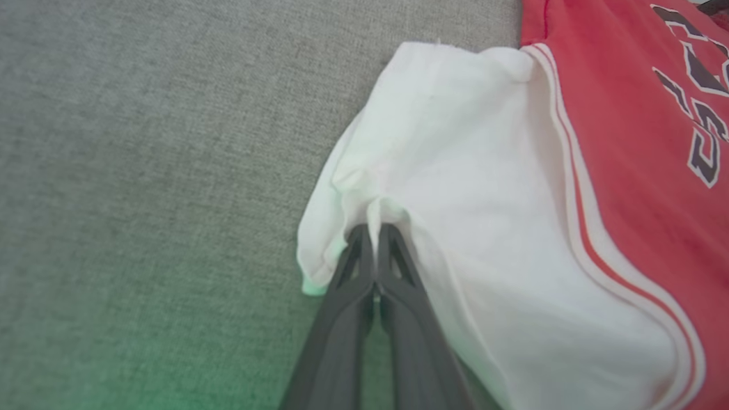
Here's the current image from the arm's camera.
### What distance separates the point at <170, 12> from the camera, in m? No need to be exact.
Roughly 0.10 metres.

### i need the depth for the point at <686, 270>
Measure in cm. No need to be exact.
Roughly 12 centimetres.

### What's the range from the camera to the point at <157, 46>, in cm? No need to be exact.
Roughly 10 centimetres.

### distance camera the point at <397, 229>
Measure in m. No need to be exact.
Roughly 0.09 metres.

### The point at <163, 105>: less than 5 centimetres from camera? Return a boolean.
False

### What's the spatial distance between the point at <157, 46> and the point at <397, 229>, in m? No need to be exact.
Roughly 0.09 metres.

